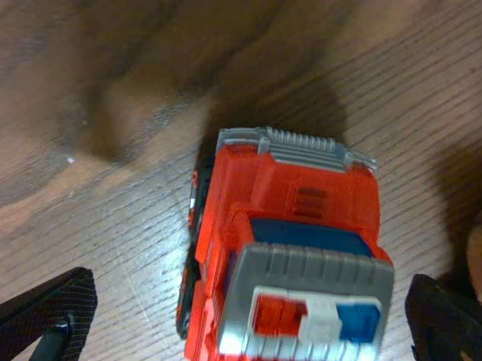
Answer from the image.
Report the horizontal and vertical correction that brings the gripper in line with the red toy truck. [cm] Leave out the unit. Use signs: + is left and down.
-1.0, -2.0
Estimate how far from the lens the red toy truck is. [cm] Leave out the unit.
7.4
